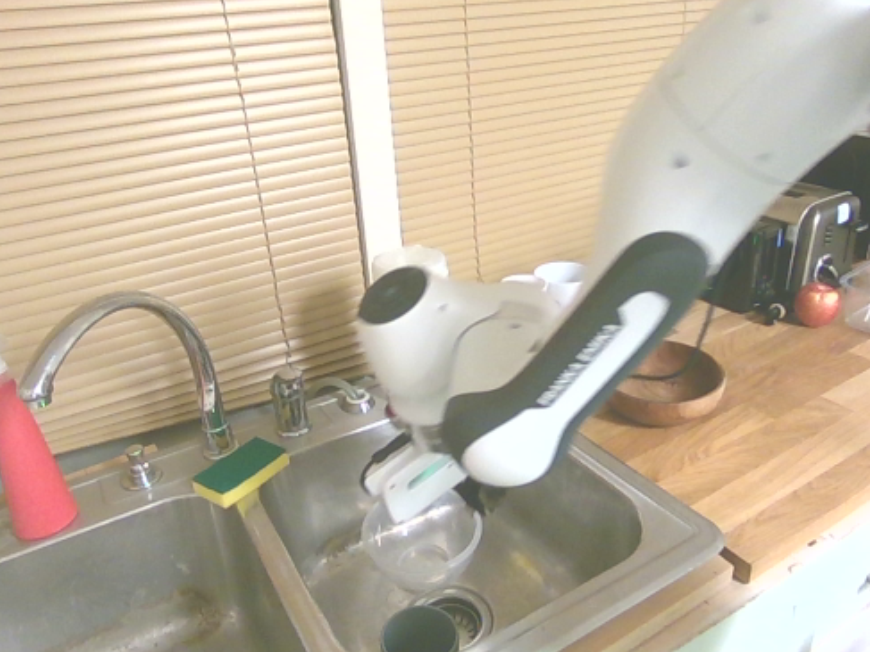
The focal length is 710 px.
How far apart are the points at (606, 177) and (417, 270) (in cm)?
19.5
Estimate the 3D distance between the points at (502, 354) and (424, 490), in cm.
22.9
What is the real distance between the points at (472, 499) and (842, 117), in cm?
53.6
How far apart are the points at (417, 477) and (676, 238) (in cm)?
38.4
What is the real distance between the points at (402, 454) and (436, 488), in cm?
6.3
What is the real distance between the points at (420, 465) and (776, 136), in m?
0.44
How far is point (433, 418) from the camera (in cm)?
64.1
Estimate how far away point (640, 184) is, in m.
0.43
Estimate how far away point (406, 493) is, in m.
0.70
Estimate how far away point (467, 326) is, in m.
0.59
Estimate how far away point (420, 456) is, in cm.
68.8
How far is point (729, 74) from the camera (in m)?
0.39
